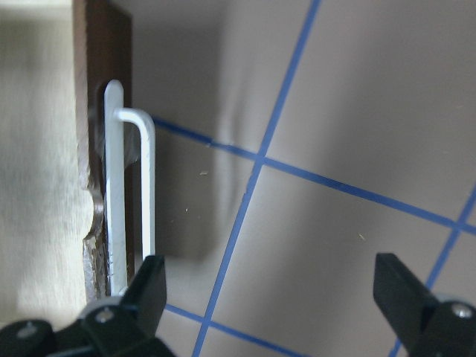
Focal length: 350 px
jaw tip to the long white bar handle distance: 182 millimeters.
